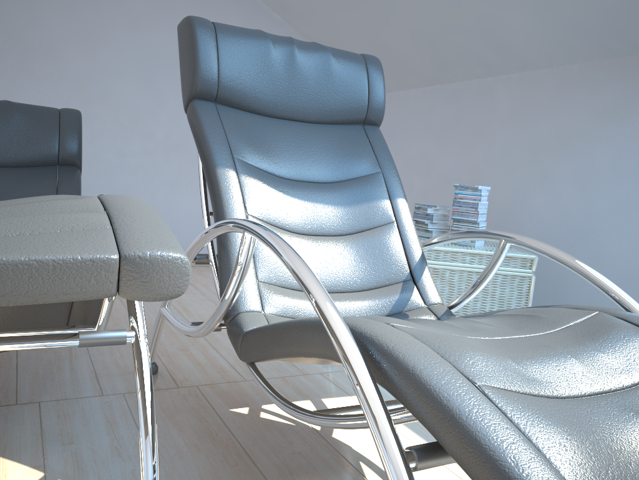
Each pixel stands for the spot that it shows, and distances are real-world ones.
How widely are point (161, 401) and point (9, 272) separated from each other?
1443 mm

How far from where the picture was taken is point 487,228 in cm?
355

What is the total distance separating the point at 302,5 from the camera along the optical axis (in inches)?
156

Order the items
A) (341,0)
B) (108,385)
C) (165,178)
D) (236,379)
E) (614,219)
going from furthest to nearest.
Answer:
(165,178) → (341,0) → (614,219) → (236,379) → (108,385)

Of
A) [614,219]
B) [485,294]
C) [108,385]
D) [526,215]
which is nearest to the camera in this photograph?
[108,385]

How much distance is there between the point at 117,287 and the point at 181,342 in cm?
195

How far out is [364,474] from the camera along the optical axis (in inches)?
58.2

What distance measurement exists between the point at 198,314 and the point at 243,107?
4.73 feet

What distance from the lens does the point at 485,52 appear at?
10.9ft

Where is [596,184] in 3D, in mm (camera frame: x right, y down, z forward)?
(1445, -288, 2883)

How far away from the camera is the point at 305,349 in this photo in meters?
1.00

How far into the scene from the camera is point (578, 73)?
3.00 m

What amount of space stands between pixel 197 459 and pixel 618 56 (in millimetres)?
2710

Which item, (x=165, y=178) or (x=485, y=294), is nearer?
(x=485, y=294)

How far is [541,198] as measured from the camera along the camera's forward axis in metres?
3.18

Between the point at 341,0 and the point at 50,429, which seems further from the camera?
the point at 341,0

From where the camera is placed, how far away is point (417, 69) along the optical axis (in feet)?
12.9

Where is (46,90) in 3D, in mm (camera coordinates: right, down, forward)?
(-1794, -982, 3636)

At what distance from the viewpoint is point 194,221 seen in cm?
423

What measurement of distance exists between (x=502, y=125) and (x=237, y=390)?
2.42 meters

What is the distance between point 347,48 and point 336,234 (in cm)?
288

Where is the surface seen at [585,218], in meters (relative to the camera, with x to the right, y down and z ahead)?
(1.41, -0.11, 2.94)

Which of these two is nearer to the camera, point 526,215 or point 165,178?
point 526,215
